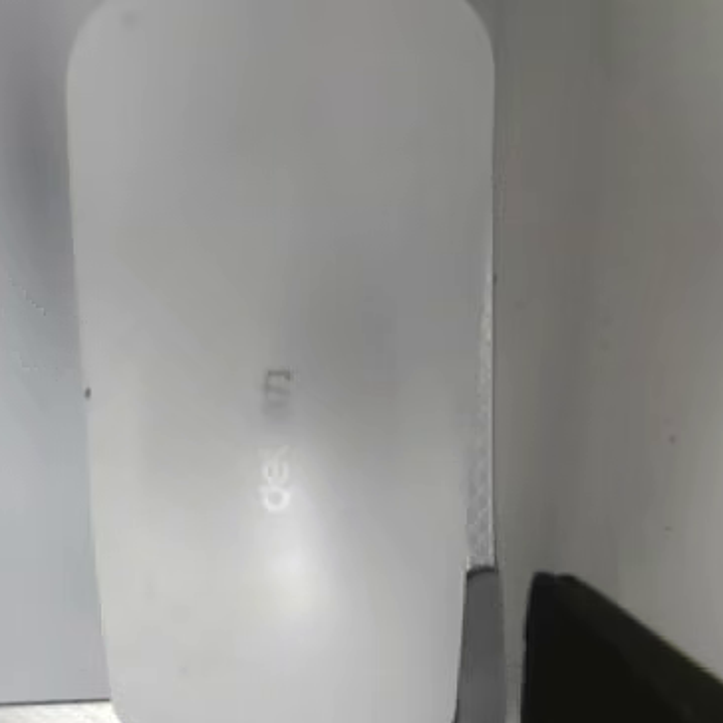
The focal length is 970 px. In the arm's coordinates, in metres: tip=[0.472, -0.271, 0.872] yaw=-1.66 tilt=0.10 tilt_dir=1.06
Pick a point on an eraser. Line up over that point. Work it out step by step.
Eraser: at (289, 378)
Where the gripper would land: (250, 495)
Offset right in the picture ≈ 0.005 m
Offset up in the picture ≈ 0.020 m
Picture right, in the arm's axes = (cos(yaw), sin(yaw)) = (cos(-1.66), sin(-1.66)) = (-0.089, -0.996)
Picture up, in the arm's axes = (-sin(yaw), cos(yaw)) = (0.996, -0.089)
Move = offset right · picture right + offset up · picture up = 0.005 · (-0.089, -0.996) + 0.020 · (0.996, -0.089) = (0.019, -0.007) m
Target = tip + move = (0.472, -0.271) + (0.019, -0.007) = (0.491, -0.278) m
Distance to move = √(0.019² + (-0.007)²) = 0.02025 m
Lined up to begin with (within 0.02 m)? 0.02025 ≥ 0.02, so no
